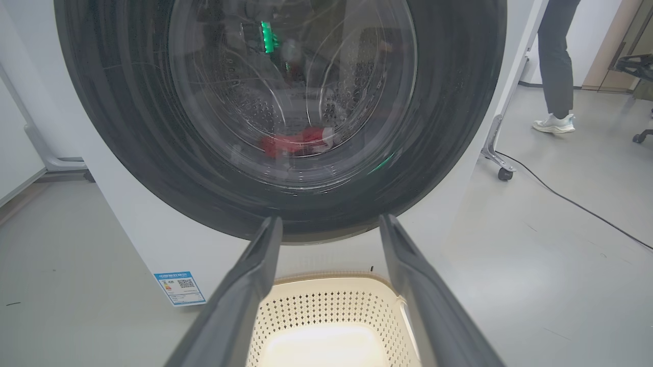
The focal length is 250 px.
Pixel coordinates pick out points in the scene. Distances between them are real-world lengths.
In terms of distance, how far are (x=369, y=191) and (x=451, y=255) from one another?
1.567ft

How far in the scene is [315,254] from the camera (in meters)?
0.424

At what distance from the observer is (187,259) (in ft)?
1.336

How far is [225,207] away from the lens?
0.341 metres

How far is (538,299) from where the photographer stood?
623 mm

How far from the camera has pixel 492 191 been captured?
3.295ft

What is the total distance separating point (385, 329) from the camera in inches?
15.87

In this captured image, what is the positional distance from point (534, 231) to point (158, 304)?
1123 mm

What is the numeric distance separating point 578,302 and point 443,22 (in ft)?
2.706

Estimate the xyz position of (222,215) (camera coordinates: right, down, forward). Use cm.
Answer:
(-14.6, 2.9, 34.3)

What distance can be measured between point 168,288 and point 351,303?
0.341 m

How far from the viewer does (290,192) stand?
35.7 centimetres

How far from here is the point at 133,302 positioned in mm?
443

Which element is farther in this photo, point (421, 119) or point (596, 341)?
point (596, 341)

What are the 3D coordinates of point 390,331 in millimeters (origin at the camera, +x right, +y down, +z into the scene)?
(99, 217, 392)

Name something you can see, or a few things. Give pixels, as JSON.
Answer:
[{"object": "clothes", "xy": [296, 142]}]

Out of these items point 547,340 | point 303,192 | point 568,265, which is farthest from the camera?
point 568,265

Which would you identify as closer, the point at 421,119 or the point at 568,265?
the point at 421,119
